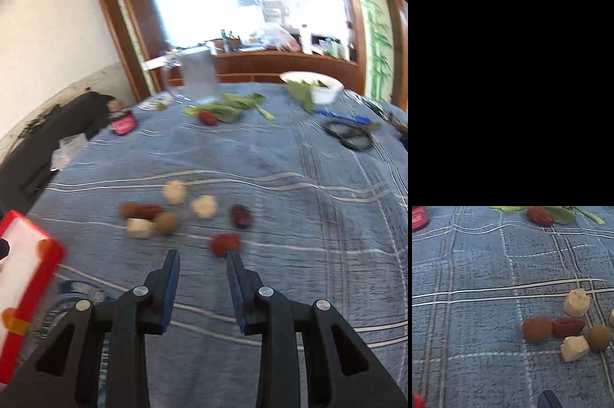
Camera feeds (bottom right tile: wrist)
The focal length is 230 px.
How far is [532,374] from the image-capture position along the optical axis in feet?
0.603

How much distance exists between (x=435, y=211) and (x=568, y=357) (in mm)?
376

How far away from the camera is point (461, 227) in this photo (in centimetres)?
35.6

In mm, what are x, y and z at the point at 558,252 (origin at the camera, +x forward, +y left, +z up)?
(300, -61, 72)

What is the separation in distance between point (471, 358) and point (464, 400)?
0.038m

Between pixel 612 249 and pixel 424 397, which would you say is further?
pixel 612 249

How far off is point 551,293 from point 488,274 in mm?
75

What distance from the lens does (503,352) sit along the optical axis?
0.197m

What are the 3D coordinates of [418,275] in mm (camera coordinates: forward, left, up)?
(273, 115, 41)

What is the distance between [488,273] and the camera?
0.270 m

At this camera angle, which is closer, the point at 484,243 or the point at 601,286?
the point at 601,286

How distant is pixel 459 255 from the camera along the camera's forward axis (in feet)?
0.974

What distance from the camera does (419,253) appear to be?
0.308 metres

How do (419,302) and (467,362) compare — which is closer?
(467,362)

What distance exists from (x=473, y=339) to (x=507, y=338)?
3.0 centimetres

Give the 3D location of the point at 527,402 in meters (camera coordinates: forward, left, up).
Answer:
(0.168, -0.012, -0.071)

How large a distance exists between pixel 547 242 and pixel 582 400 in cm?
21.6

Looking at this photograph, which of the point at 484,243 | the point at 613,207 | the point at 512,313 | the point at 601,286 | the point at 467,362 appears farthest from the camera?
the point at 613,207

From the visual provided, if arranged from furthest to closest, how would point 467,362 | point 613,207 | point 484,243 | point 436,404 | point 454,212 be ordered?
point 613,207 → point 454,212 → point 484,243 → point 467,362 → point 436,404

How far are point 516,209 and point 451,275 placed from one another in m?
0.205

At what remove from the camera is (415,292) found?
9.87 inches

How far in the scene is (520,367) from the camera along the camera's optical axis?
18.9 centimetres

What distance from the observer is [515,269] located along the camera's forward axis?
0.276m
